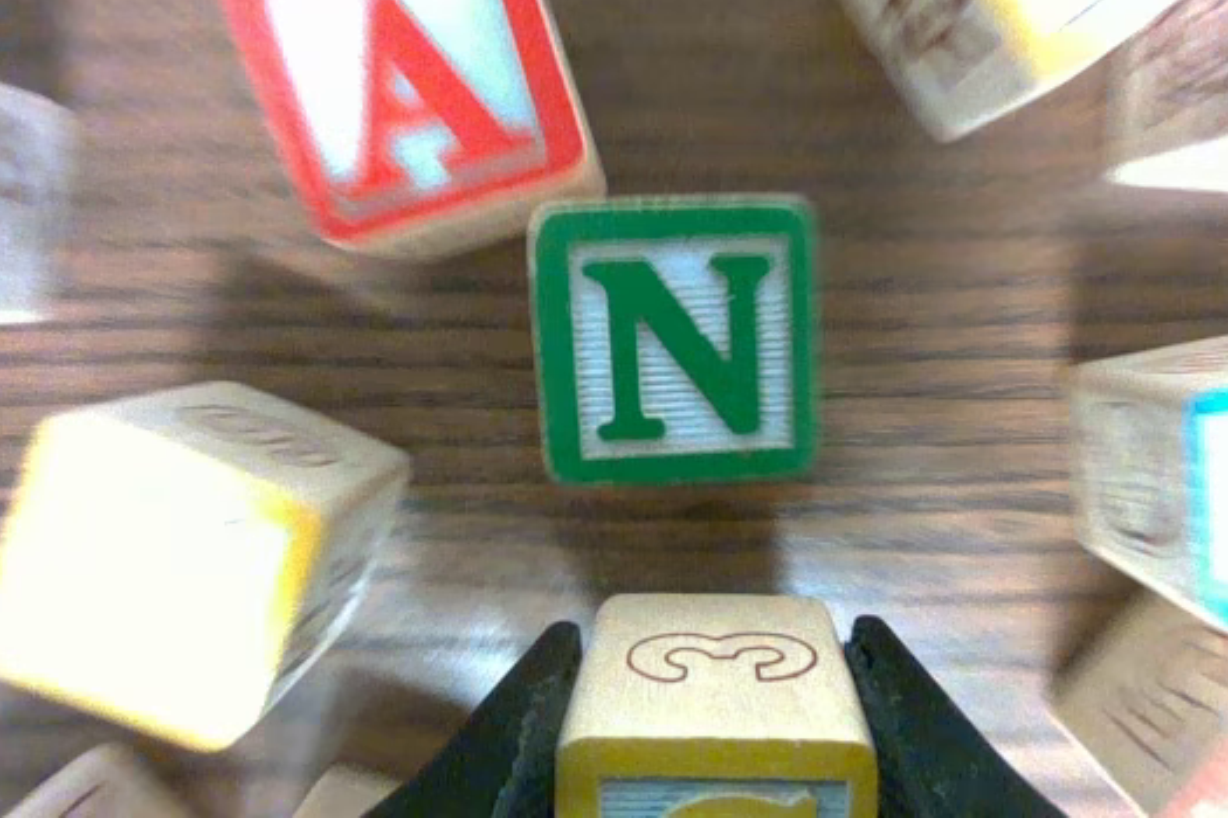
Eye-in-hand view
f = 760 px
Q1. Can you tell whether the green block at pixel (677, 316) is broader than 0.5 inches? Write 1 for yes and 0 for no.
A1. 1

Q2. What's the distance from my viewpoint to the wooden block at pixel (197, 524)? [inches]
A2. 3.1 inches

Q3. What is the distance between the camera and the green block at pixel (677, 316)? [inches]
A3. 3.1 inches

